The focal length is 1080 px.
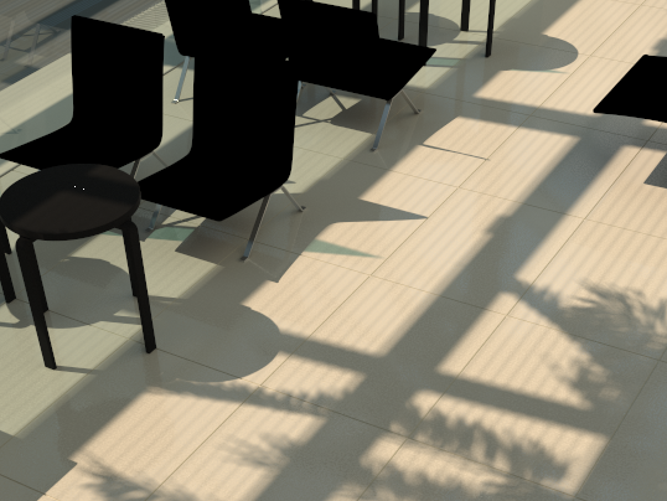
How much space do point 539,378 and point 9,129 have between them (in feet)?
12.8

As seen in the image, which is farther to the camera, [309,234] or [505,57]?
[505,57]

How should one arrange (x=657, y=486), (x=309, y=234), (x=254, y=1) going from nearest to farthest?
(x=657, y=486)
(x=309, y=234)
(x=254, y=1)

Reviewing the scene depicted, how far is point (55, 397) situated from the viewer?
5.30 meters

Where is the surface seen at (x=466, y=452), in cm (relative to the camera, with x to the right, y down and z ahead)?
(61, 90, 491)

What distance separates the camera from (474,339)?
5659 mm

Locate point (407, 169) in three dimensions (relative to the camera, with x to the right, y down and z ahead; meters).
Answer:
(0.47, -0.49, 7.25)

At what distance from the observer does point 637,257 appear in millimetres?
6299

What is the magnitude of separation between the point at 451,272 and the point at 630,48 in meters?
3.41

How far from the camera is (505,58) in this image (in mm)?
8698

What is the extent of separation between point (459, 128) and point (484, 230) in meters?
1.33

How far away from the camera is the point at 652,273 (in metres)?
6.15

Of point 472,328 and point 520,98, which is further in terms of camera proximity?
point 520,98

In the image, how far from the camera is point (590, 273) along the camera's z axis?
6169mm

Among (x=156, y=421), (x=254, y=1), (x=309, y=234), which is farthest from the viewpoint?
(x=254, y=1)

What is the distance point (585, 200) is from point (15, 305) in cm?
343

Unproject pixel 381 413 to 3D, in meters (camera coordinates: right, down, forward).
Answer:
(0.23, 0.76, 5.15)

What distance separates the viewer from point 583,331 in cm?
570

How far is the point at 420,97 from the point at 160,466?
4.12m

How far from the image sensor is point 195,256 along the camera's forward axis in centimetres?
641

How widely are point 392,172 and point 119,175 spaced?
218 cm

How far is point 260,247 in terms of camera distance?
6.47 meters
